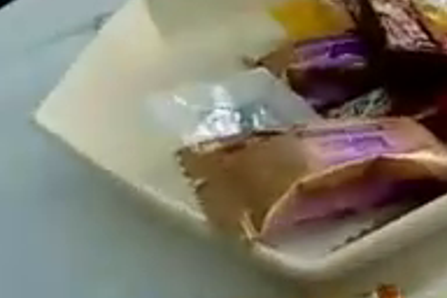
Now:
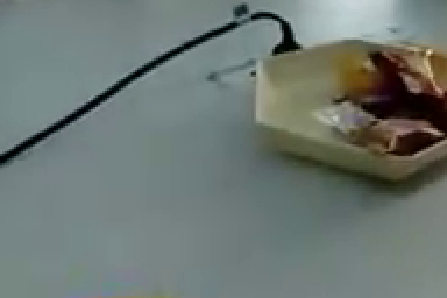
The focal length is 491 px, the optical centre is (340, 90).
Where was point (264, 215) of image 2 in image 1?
out of view
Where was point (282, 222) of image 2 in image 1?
out of view
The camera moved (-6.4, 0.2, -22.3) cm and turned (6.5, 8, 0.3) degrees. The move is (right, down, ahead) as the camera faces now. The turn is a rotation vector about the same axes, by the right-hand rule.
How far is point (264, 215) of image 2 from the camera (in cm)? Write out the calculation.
In image 1: out of view, so can't triangulate
Depth by eye ≈ 30.9 cm
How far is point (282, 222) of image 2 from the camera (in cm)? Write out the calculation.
In image 1: out of view, so can't triangulate
Depth by eye ≈ 30.3 cm
